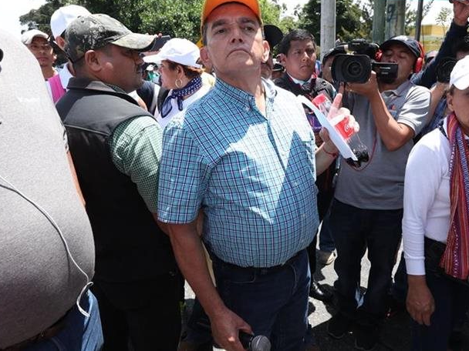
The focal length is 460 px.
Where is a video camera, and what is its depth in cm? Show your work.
Location: (362, 65)
Edges: (332, 61), (398, 68)
Span in pixels = √((398 - 332)² + (68 - 61)²) = 66 px
Physical span ≈ 26.2 cm
Distance from the camera = focal length · physical span / span in pixels = 460 · 26.2 / 66 = 182.6 cm
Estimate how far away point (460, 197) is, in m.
1.57
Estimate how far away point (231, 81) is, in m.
1.48
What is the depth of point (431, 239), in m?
1.70
